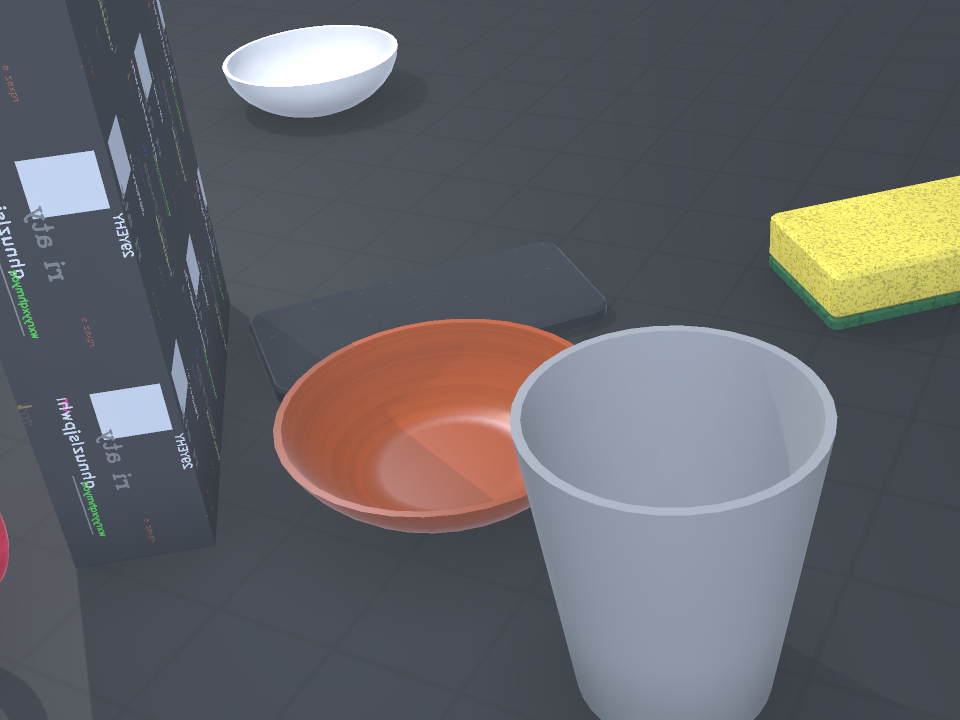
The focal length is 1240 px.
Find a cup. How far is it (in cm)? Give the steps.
Location: (674, 572)
Edges: (535, 523), (813, 523)
Apparent size = 813 - 535 = 278 px
True size ≈ 7.5 cm
Distance = focal length · true size / apparent size = 1240 · 7.5 / 278 = 33.5 cm
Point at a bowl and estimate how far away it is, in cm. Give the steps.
Location: (311, 65)
Edges: (229, 82), (394, 61)
Apparent size = √((394 - 229)² + (82 - 61)²) = 166 px
True size ≈ 10.8 cm
Distance = focal length · true size / apparent size = 1240 · 10.8 / 166 = 80.7 cm
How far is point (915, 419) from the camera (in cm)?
49.8
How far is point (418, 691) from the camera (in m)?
0.40
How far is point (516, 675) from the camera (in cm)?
40.5
